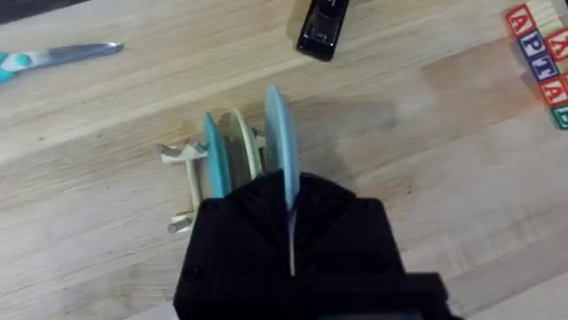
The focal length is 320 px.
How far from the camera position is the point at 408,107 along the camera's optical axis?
0.364m

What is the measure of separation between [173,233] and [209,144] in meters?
0.137

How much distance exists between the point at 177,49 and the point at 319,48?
0.490ft

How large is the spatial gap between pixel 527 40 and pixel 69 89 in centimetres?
50.2

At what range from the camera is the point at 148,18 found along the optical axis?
0.340 meters

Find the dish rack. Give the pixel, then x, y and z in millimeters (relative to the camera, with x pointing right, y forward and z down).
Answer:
[191,182], at (-96, 321, 27)

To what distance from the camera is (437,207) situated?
0.357 m

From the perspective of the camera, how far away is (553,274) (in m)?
0.365

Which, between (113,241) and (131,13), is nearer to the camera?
(113,241)

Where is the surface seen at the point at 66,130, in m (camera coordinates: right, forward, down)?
(-0.220, 0.321, -0.025)

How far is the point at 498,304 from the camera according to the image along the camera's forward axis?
35.4 cm

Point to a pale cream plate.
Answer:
(237, 155)

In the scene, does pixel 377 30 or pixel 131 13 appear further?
pixel 377 30

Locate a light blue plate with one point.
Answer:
(277, 133)

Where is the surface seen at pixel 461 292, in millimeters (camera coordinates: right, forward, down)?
(188, 351, 148)

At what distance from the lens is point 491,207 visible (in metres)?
0.364

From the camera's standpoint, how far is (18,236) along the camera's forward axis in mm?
307

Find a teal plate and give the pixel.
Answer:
(213, 164)

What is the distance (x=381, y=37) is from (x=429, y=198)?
0.618ft

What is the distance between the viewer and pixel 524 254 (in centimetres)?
36.3

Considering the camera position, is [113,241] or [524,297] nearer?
[113,241]
